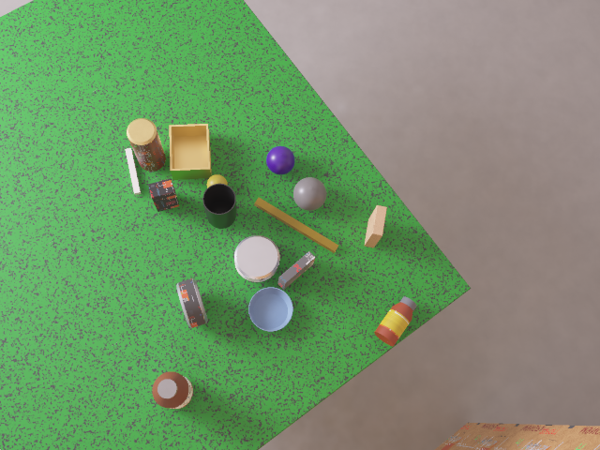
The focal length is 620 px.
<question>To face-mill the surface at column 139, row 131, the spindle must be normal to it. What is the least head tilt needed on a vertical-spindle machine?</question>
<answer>0 deg.</answer>
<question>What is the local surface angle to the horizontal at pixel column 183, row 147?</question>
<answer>0 deg.</answer>
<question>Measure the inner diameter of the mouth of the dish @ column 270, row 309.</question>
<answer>3.1 inches.</answer>
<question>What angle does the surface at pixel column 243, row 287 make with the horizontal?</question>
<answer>0 deg.</answer>
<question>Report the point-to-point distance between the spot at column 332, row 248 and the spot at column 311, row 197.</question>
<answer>4.3 inches.</answer>
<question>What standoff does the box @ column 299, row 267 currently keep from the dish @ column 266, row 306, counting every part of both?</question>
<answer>0.3 inches.</answer>
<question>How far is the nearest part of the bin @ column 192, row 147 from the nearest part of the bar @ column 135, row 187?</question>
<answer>2.6 inches.</answer>
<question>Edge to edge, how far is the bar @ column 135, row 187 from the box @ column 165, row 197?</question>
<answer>1.1 inches.</answer>
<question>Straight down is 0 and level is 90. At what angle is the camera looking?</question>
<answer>18 deg.</answer>
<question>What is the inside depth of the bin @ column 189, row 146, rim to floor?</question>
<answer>1.8 inches.</answer>
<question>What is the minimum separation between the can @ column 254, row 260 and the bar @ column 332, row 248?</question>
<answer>2.0 inches.</answer>
